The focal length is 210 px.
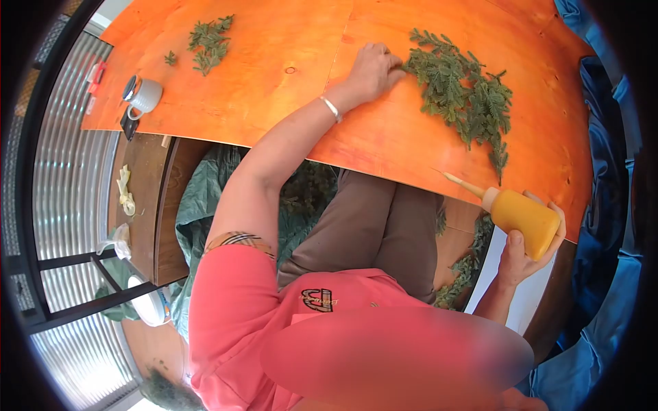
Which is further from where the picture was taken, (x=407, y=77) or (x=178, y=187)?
(x=178, y=187)

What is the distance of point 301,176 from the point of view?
2.681 feet

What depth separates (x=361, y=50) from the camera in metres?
0.298

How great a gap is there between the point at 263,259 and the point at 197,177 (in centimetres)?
42.5

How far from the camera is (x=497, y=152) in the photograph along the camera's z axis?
26.9 cm

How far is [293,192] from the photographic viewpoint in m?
0.761

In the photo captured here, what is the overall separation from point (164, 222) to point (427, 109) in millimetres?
669

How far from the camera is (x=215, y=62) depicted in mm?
373

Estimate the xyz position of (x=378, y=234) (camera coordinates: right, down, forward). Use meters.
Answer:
(0.104, 0.065, 0.404)

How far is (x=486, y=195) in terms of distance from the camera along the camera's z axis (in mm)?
193

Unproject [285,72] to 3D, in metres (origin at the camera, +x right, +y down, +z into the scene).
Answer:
(-0.080, -0.256, 0.359)

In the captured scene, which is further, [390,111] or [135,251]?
[135,251]

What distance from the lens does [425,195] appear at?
367 millimetres

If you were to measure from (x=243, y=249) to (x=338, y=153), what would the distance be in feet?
0.708

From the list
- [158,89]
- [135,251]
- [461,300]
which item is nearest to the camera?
[158,89]

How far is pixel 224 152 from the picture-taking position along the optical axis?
0.552 meters

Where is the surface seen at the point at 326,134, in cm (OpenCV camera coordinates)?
(0.2, -11.2, 34.5)

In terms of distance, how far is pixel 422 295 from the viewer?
376mm

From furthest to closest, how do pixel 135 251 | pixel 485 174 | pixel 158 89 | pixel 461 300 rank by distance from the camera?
pixel 461 300 → pixel 135 251 → pixel 158 89 → pixel 485 174

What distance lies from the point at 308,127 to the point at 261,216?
0.135 m

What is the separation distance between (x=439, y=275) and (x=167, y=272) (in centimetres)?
103.4

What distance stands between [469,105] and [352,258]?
0.370 meters

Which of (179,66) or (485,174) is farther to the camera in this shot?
(179,66)
